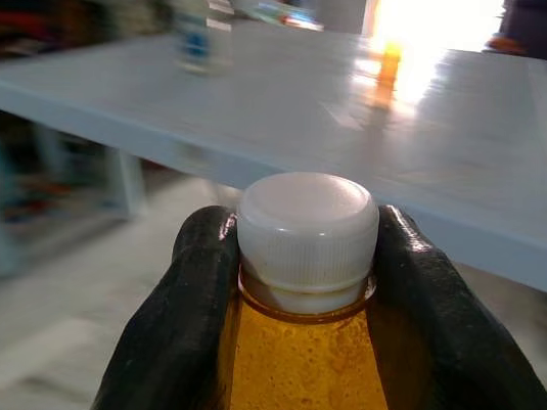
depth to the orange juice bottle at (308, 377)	0.087 metres
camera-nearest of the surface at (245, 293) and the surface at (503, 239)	The surface at (245, 293)
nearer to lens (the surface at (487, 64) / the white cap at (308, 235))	The white cap at (308, 235)
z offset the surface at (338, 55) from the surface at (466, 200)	0.507 metres
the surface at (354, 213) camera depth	0.078 metres
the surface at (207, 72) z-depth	0.643 metres
